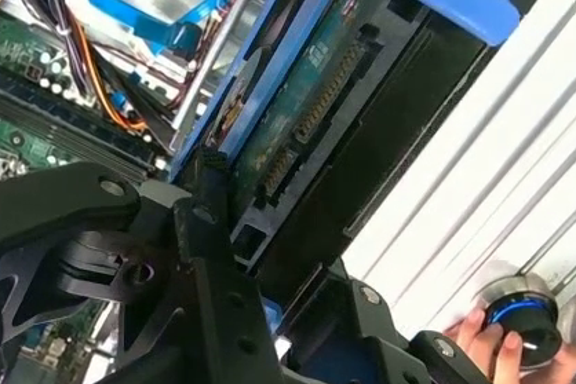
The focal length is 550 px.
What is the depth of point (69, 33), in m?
0.326
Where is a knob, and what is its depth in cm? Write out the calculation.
Pixel: (520, 302)
Edges: (503, 278), (545, 363)
Apparent size = √((545 − 503)² + (363 − 278)²) = 95 px
Physical size ≈ 7.8 cm
Distance from the camera = focal length × physical size / apparent size = 550 × 7.8 / 95 = 45.2 cm
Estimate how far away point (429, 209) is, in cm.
45.4
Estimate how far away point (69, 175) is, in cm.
10.6
